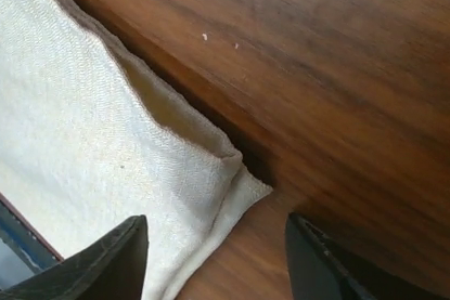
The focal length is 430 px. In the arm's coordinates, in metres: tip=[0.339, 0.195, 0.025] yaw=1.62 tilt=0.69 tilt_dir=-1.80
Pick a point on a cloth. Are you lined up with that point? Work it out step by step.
Cloth: at (67, 122)
Where the gripper would land, going straight down: (239, 202)
Error right in the picture ≈ -0.110 m
Error up in the picture ≈ -0.012 m (measured in the arm's xy plane; from this camera angle, the point appears above the landing spot)
Picture right, in the arm's axes = (cos(yaw), sin(yaw)) = (cos(1.62), sin(1.62)) = (-0.049, 0.999)
Picture up, in the arm's axes = (-sin(yaw), cos(yaw)) = (-0.999, -0.049)
Move = error right · picture right + error up · picture up = -0.110 · (-0.049, 0.999) + (-0.012) · (-0.999, -0.049) = (0.017, -0.109) m
New position = tip + move = (0.339, 0.195) + (0.017, -0.109) = (0.356, 0.086) m
Distance to move = √(0.017² + (-0.109)²) = 0.110 m
Lined up (within 0.02 m)? 0.110 ≥ 0.02, so no
